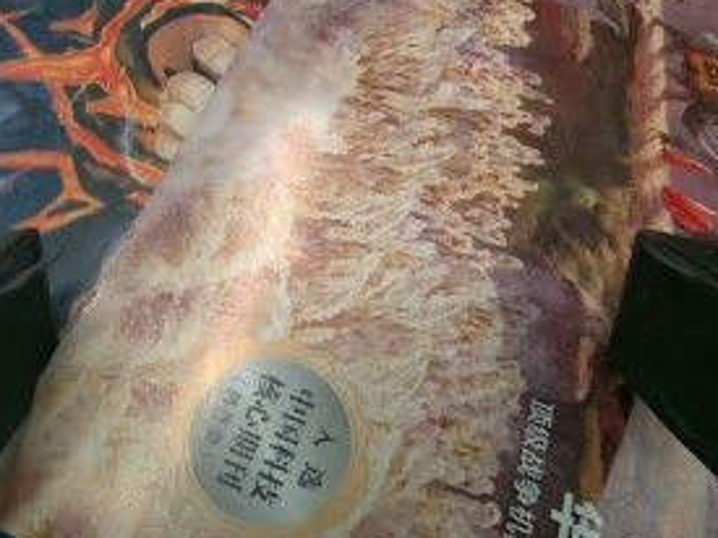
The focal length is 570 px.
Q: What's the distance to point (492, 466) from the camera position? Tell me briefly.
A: Measured from the camera, point (492, 466) is 3.5 in away.
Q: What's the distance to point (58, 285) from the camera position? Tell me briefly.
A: Measured from the camera, point (58, 285) is 3.6 in away.
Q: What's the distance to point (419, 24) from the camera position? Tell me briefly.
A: Measured from the camera, point (419, 24) is 4.9 in away.
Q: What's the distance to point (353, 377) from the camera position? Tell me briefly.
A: Measured from the camera, point (353, 377) is 3.5 in away.
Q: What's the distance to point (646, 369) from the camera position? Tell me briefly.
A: Measured from the camera, point (646, 369) is 3.3 in away.
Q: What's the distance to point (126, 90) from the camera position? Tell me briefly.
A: Measured from the camera, point (126, 90) is 4.4 in away.
